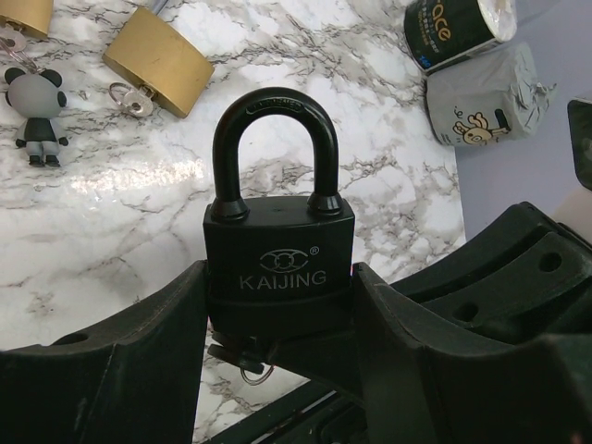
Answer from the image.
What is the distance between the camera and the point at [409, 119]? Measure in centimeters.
48.2 cm
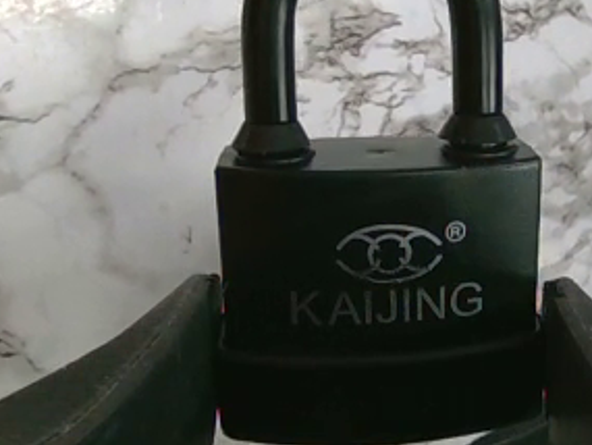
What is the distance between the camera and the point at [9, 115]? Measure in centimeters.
26.1 cm
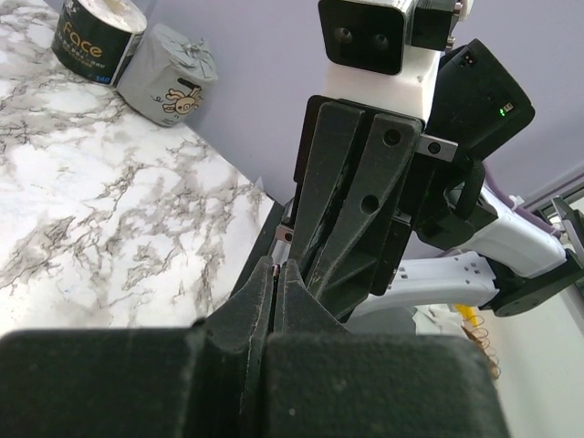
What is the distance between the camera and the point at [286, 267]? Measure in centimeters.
13.3 cm
